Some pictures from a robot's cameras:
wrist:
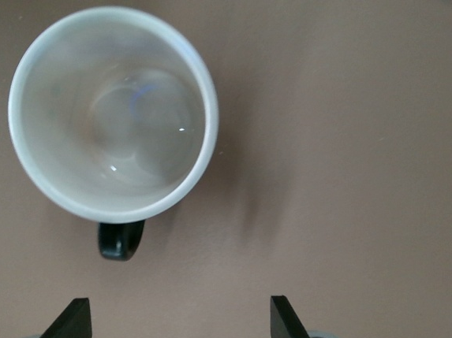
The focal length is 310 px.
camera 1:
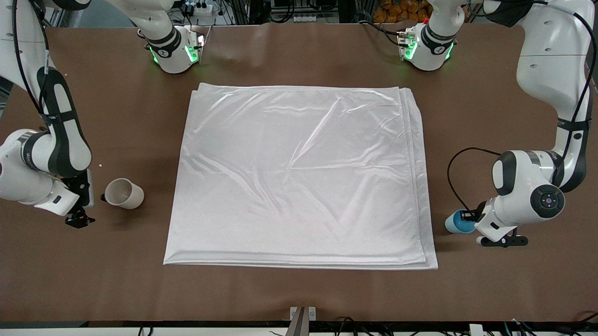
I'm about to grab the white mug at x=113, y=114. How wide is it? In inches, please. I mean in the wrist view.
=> About 4.1 inches.
